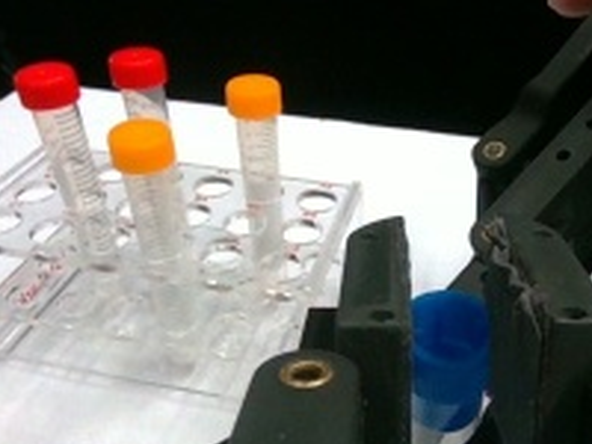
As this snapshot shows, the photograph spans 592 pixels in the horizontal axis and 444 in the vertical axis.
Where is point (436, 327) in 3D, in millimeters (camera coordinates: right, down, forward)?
(23, 17, 104)

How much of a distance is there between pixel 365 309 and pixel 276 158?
0.199 meters

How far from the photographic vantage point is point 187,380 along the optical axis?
29.2 cm

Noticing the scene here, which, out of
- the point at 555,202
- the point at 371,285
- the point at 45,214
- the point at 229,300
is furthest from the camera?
the point at 45,214

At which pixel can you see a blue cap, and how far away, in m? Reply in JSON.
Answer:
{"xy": [448, 353], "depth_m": 0.102}

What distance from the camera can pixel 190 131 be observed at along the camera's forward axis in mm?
488

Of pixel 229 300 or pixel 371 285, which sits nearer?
pixel 371 285

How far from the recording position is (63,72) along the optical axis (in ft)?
0.841

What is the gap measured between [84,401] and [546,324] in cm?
25.7

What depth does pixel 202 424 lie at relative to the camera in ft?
0.899

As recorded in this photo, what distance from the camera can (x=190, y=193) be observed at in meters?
0.293

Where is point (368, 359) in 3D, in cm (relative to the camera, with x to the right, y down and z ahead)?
(0.9, 1.7, 7.7)

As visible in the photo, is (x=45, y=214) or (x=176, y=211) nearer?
(x=176, y=211)

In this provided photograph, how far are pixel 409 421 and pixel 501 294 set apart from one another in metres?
0.022

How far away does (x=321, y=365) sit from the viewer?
73 millimetres

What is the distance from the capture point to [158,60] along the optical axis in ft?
0.886

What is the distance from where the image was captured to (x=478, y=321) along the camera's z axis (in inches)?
4.10

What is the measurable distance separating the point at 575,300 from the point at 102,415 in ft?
0.819
